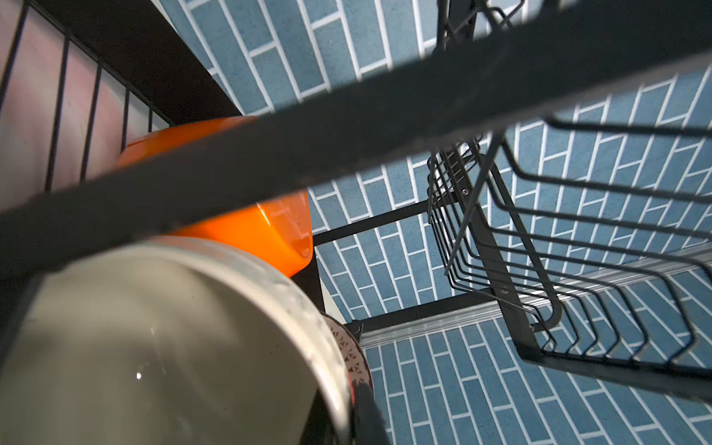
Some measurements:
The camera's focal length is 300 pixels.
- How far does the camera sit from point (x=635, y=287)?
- about 679 millimeters
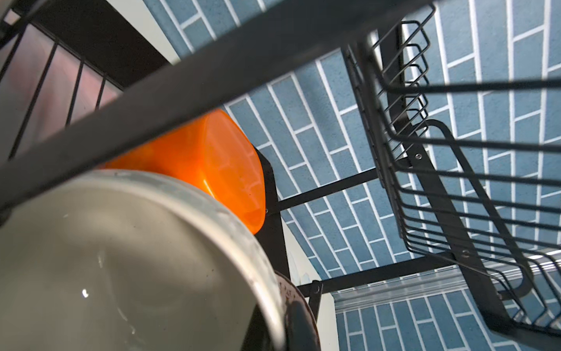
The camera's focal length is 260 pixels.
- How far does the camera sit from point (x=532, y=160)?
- about 467 millimeters
